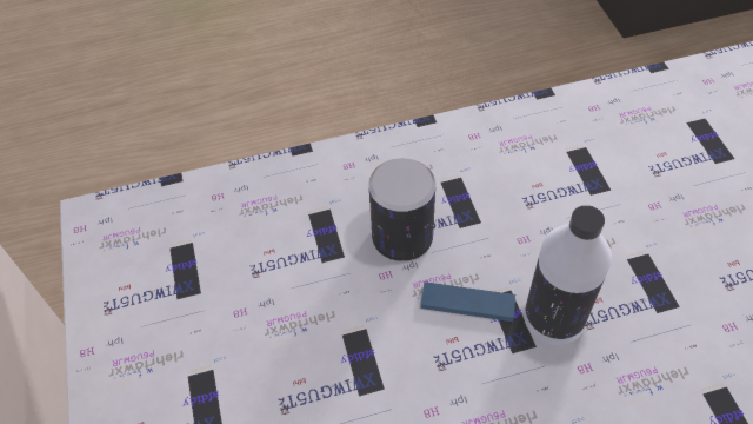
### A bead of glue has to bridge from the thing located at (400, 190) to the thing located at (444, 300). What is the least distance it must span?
35mm

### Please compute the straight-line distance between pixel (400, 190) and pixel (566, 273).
203mm

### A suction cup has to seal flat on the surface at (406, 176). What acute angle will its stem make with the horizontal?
90 deg

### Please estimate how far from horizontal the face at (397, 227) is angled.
90 deg

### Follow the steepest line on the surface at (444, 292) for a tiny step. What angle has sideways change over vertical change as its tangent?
90 deg

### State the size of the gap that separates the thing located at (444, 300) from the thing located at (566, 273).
12mm

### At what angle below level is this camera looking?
54 deg

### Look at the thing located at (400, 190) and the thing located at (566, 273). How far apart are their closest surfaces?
131mm

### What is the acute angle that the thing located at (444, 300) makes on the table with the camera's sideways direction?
10 deg

